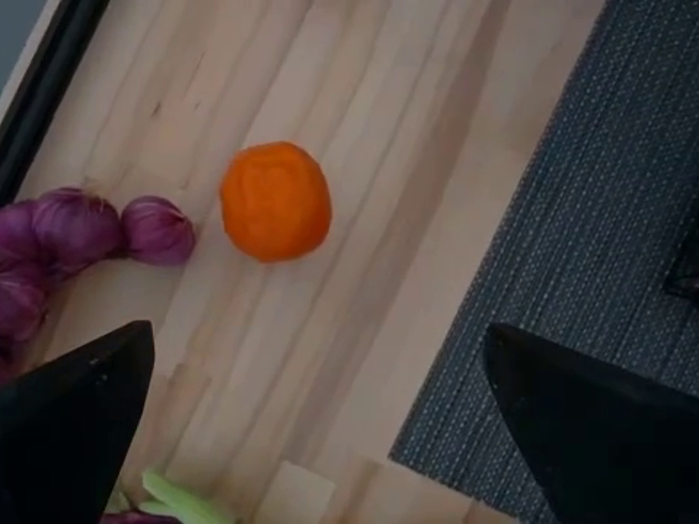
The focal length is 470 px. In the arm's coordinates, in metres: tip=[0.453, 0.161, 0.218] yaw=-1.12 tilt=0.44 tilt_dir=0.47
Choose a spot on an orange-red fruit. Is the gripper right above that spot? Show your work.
Orange-red fruit: pixel (274, 187)
Spot straight below the gripper: (305, 323)
Error right in the picture: about -0.018 m
Error up in the picture: about 0.078 m
Picture right, in the arm's axes = (cos(yaw), sin(yaw)) = (cos(-1.12), sin(-1.12)) = (0.436, -0.900)
Picture up, in the arm's axes = (-sin(yaw), cos(yaw)) = (0.900, 0.436)
Move = error right * picture right + error up * picture up = -0.018 * (0.436, -0.900) + 0.078 * (0.900, 0.436) = (0.062, 0.050) m
Target = tip + move = (0.453, 0.161) + (0.062, 0.050) = (0.515, 0.211) m
Length of the move = sqrt(0.062^2 + 0.050^2) = 0.080 m
Lined up (within 0.02 m)? 0.080 >= 0.02, so no
